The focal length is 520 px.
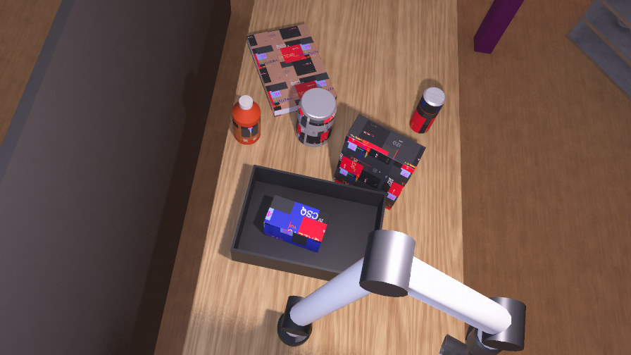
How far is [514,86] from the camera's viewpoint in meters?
2.392

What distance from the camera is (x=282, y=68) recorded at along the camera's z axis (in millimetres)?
1315

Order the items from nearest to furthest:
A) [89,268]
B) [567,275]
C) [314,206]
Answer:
[89,268] → [314,206] → [567,275]

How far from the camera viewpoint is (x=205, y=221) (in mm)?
1969

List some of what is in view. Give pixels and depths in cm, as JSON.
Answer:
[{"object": "jar", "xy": [315, 117], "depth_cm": 113.7}, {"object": "book", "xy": [288, 66], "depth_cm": 132.0}, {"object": "box", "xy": [377, 159], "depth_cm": 104.7}, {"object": "can", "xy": [427, 110], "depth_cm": 120.8}]

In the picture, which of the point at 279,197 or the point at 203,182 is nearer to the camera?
the point at 279,197

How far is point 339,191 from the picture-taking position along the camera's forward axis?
3.835 feet

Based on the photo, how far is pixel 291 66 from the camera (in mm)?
1321

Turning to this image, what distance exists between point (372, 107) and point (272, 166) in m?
0.309

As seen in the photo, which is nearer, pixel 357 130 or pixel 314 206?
pixel 357 130

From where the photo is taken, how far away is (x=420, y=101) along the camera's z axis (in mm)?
1215

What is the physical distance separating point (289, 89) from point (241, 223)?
15.02 inches

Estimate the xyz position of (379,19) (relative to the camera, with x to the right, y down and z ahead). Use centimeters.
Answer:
(18.1, -44.4, 145.3)

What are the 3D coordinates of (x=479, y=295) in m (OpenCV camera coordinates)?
(0.207, 0.148, 0.651)

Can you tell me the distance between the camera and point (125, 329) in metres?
1.375

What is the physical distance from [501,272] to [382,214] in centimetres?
108.7

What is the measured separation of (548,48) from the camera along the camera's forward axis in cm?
251.0

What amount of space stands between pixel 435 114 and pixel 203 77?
3.468ft
